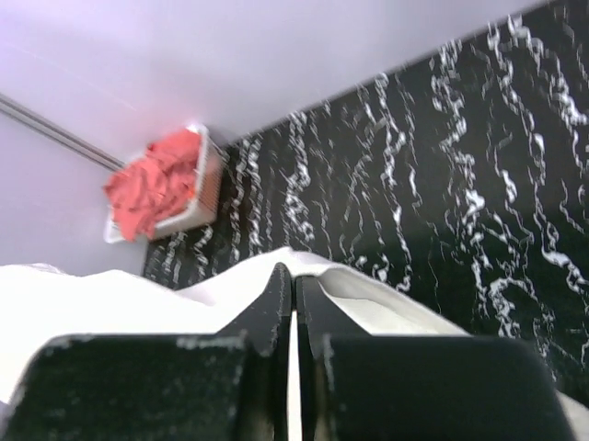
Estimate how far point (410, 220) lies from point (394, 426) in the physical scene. ~61.5 cm
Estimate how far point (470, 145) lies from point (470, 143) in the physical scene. ~0.4 cm
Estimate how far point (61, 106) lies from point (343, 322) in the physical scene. ~99.4 cm
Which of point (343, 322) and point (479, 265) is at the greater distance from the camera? point (479, 265)
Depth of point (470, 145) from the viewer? ~60.6 cm
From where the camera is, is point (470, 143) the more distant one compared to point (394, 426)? yes
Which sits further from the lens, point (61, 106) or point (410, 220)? point (61, 106)
